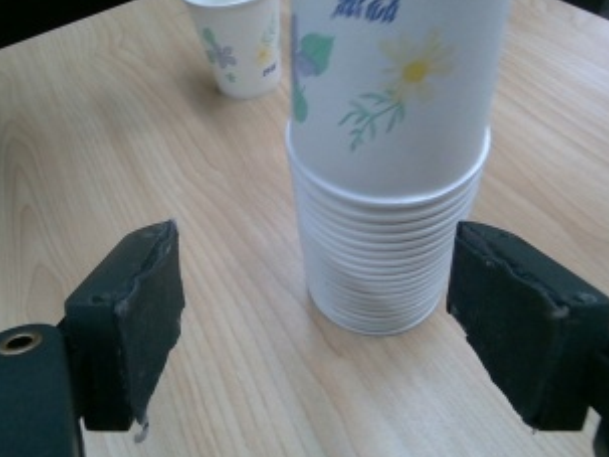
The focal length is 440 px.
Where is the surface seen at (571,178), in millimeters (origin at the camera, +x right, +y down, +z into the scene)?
(160, -30, 269)

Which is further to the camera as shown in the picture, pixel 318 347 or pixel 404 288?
pixel 318 347

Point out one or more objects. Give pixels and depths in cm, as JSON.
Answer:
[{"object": "single cup", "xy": [236, 41], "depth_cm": 30.1}]

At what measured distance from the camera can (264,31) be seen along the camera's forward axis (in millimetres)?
305

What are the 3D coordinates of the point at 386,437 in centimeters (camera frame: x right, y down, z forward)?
(3.5, 9.0, 18.9)

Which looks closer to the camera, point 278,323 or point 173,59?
point 278,323

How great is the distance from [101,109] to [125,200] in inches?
4.54

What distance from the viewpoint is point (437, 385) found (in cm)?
20.1

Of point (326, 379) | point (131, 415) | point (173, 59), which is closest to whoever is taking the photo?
point (131, 415)

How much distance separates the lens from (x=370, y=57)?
4.29 inches

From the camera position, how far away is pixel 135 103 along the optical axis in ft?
1.17

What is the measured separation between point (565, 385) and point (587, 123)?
28.1 centimetres

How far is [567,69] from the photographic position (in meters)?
0.33

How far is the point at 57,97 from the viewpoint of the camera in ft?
1.22

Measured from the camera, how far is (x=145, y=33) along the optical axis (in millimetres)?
428

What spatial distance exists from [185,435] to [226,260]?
9.5cm

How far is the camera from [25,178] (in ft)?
1.03

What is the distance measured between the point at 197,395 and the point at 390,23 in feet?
0.59
